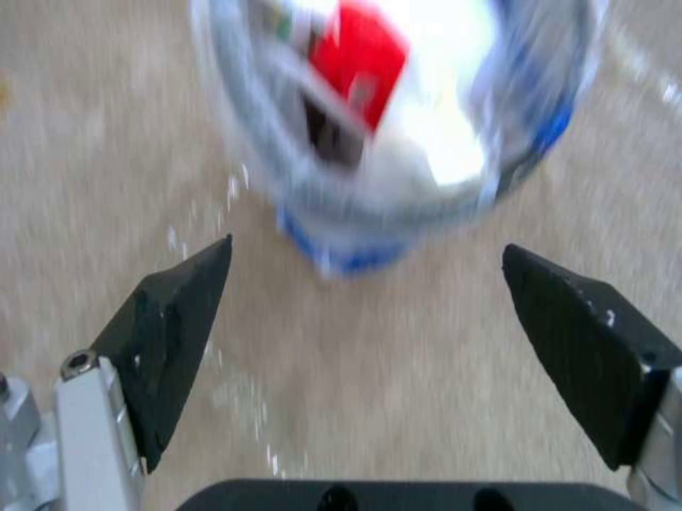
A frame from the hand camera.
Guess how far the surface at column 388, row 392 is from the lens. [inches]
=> 16.6in
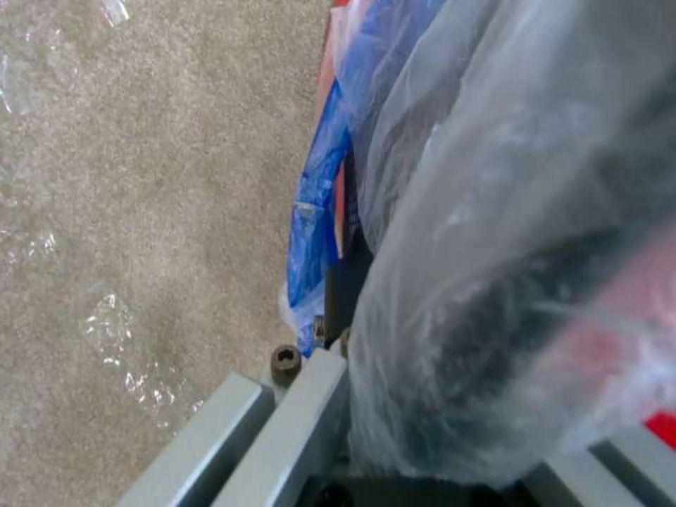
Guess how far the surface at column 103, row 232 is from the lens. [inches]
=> 12.6in
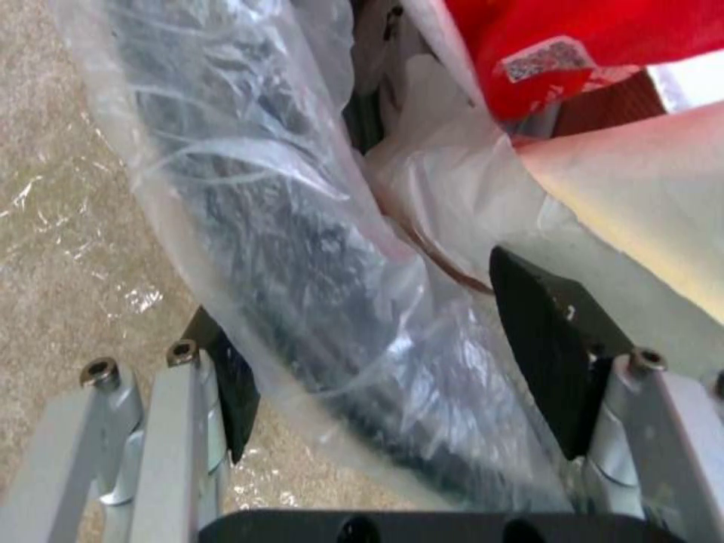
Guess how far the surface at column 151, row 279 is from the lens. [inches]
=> 12.0in
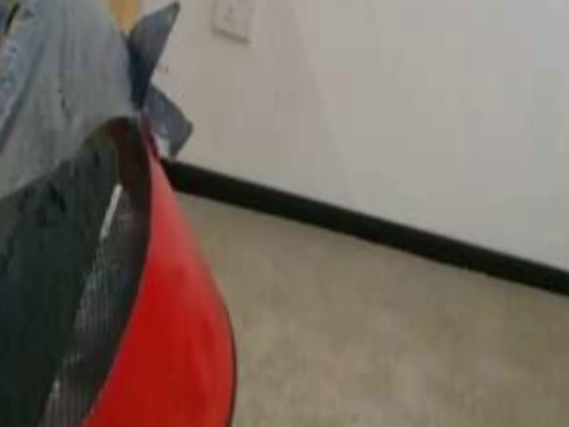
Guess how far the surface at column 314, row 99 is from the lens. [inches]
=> 53.9in
